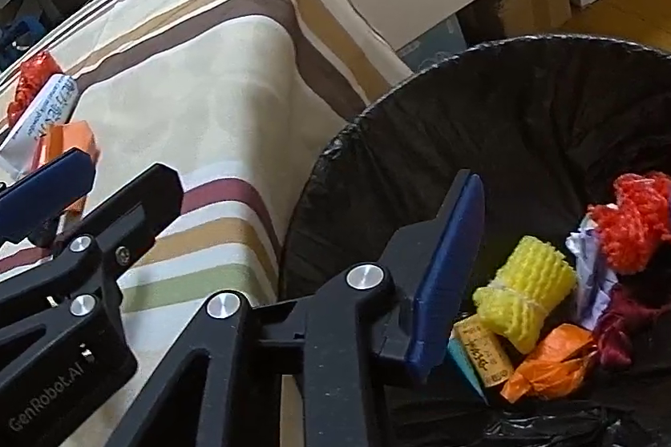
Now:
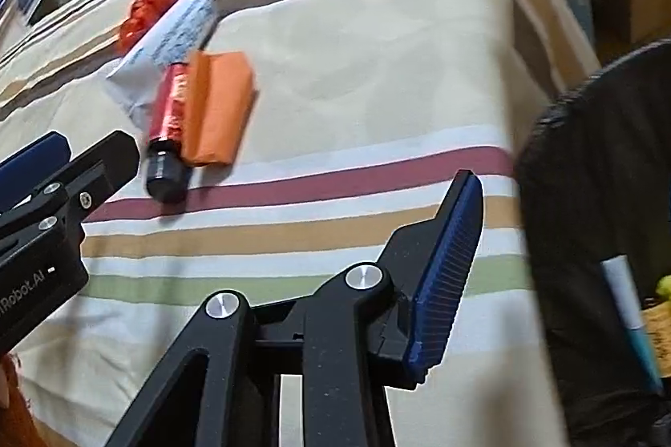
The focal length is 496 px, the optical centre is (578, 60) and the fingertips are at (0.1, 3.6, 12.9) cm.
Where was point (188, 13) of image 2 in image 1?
[54, 91]
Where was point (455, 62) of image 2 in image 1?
[215, 111]
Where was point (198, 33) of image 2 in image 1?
[63, 108]
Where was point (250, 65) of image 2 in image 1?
[91, 130]
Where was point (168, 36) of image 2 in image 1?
[40, 113]
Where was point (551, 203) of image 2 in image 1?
[334, 226]
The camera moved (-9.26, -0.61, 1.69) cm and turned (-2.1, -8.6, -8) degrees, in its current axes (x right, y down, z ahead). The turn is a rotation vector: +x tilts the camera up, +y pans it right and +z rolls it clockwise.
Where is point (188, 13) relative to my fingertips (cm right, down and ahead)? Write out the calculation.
In image 1: (54, 91)
Lens distortion: too large to triangulate
Depth by eye ≈ 21.1 cm
Right of the camera ≈ -21.7 cm
Down from the camera ≈ -2.6 cm
Offset = (right, down, depth) − fingertips = (-21.7, -2.6, 21.1) − (0.1, 3.6, 12.9) = (-21.8, -6.2, 8.2) cm
Between the fingers? no
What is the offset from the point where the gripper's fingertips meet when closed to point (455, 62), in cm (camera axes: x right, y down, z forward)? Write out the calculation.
In image 1: (215, 111)
Lens distortion: too large to triangulate
Depth by eye ≈ 19.5 cm
Right of the camera ≈ -5.0 cm
Down from the camera ≈ 0.1 cm
Offset = (right, down, depth) − fingertips = (-5.0, 0.1, 19.5) − (0.1, 3.6, 12.9) = (-5.1, -3.5, 6.6) cm
Between the fingers? no
